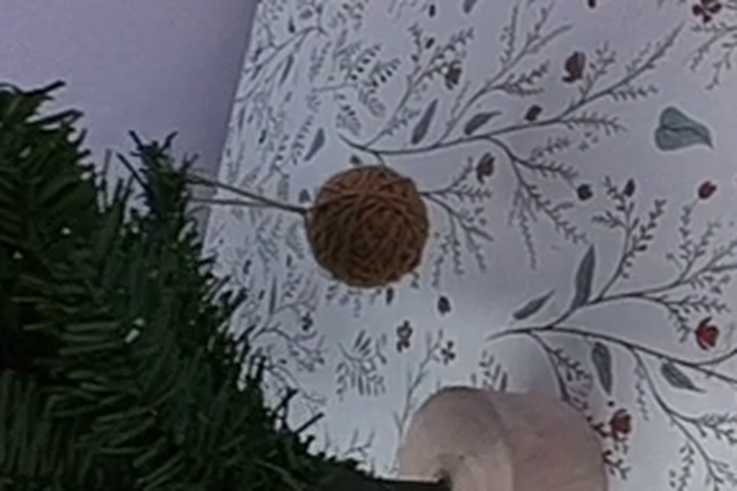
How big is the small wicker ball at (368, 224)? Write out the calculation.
Real span ≈ 5.2 cm
Edge pixels: (368, 167), (368, 287)
Span in pixels = 287 - 167 = 120 px
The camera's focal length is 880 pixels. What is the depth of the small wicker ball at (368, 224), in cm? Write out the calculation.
Distance from the camera = focal length * real span / span in pixels = 880 * 5.2 / 120 = 38.1 cm
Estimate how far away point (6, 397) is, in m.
0.181
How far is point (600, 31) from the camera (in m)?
0.384
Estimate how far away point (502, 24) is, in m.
0.448
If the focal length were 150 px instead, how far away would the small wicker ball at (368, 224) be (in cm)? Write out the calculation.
Distance from the camera = focal length * real span / span in pixels = 150 * 5.2 / 120 = 6.5 cm
